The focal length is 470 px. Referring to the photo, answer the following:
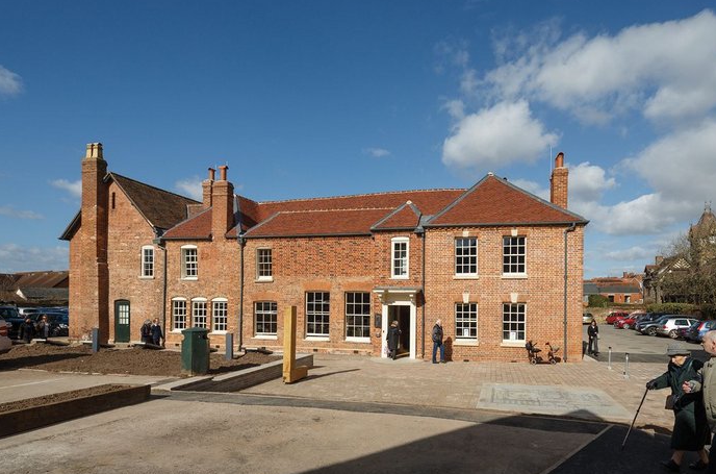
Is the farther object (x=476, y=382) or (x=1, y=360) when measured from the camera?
(x=1, y=360)

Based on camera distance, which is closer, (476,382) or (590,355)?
(476,382)

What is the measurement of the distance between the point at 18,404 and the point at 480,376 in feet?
39.6

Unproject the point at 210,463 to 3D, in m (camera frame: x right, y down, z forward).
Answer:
(-2.09, 3.22, 6.92)

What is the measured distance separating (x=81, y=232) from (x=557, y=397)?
26175mm

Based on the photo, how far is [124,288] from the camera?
2663 cm

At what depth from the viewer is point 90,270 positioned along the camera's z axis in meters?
26.5

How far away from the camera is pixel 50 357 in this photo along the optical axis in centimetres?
1897

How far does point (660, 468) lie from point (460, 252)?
542 inches

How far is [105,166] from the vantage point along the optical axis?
1068 inches

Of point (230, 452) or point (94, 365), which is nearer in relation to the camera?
point (230, 452)

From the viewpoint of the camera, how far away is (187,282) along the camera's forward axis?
83.5 ft

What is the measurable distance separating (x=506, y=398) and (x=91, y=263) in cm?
2356

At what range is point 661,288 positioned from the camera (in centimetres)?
4787

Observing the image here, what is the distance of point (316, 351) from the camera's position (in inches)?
887

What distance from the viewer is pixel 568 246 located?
18.8 meters

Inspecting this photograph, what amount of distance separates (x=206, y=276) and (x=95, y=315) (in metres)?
6.65

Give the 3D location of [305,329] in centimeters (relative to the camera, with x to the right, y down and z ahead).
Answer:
(-251, 448, 2316)

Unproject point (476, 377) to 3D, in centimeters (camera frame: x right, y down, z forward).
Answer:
(379, 450, 1509)

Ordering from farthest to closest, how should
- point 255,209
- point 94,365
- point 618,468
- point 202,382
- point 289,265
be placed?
1. point 255,209
2. point 289,265
3. point 94,365
4. point 202,382
5. point 618,468

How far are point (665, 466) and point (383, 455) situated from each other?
13.1 ft

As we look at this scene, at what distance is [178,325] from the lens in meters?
25.7

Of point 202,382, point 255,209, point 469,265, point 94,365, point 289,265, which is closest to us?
point 202,382
